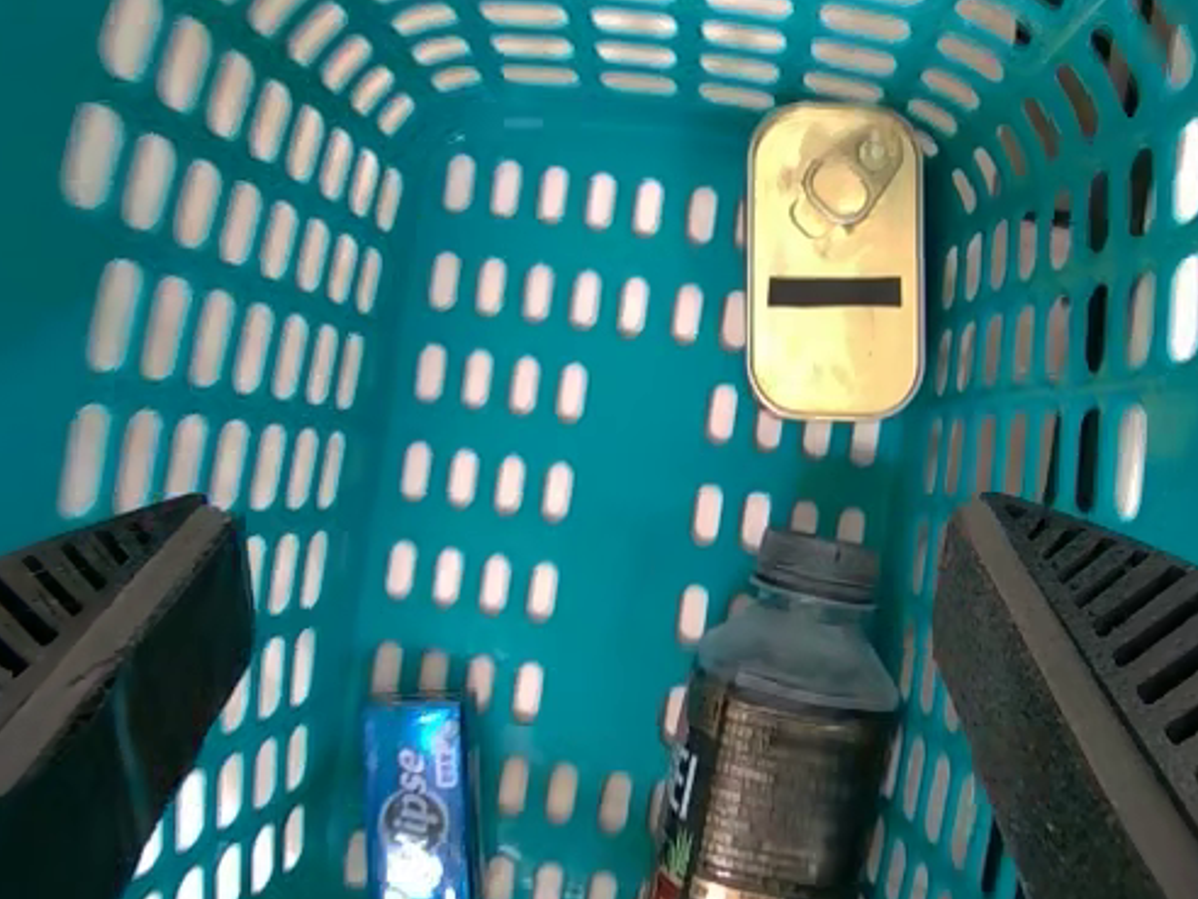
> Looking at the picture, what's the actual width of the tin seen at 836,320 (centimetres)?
About 5.7 cm.
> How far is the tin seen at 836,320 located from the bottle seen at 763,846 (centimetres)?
Around 16.3 cm, point to point.
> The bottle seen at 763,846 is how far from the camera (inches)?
I'd say 11.1 in.
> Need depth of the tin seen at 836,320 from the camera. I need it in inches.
Approximately 12.0 in.
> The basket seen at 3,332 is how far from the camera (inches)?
The basket seen at 3,332 sits about 7.2 in away.
